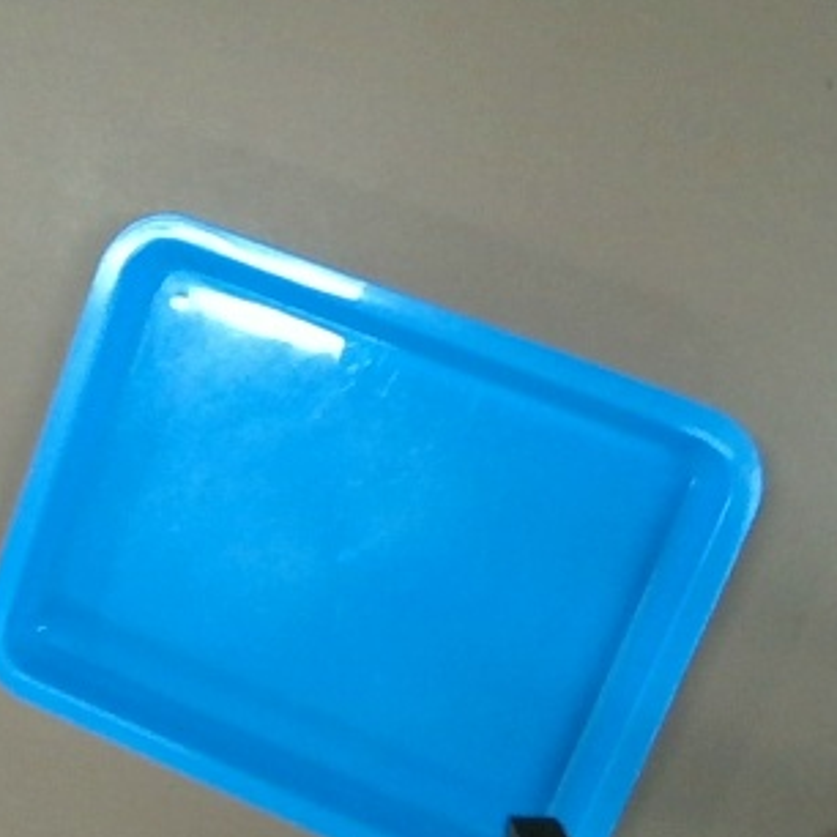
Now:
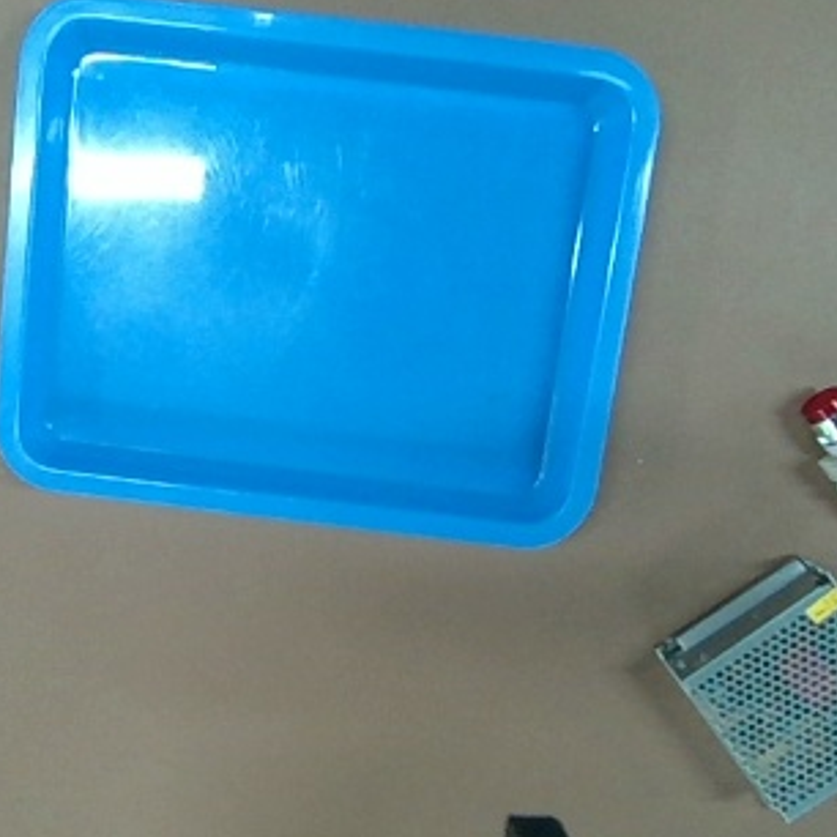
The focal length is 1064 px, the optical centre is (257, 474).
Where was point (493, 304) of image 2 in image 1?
[533, 637]
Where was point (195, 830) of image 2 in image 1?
out of view
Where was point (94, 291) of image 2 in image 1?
[120, 504]
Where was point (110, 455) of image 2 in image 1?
[90, 676]
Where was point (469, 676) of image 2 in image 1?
out of view
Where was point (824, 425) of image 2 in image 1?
out of view
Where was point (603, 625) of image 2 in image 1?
out of view
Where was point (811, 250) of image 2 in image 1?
out of view
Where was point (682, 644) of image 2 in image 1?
out of view
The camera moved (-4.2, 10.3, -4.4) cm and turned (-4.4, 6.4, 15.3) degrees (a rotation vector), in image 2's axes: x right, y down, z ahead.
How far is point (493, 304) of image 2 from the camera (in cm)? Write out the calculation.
In image 1: (533, 637)
Lens distortion: small
Corrected for the turn = (533, 637) rotated by (4.4, -6.4, -15.3) degrees = (430, 492)
Shift in y = 492 − 304 = 188 px
Pixels from centre = 492 − 474 = 18 px
Depth = (focal length × move down − pixels from centre × move ahead) / shift = (1064 × 10.3 − 18 × (-4.4)) / 188 = (10959.2 − (-79.2)) / 188 = 11038.4 / 188 = 58.7 cm
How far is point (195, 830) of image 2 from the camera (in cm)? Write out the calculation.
In image 1: out of view, so can't triangulate
Depth ≈ 65.8 cm
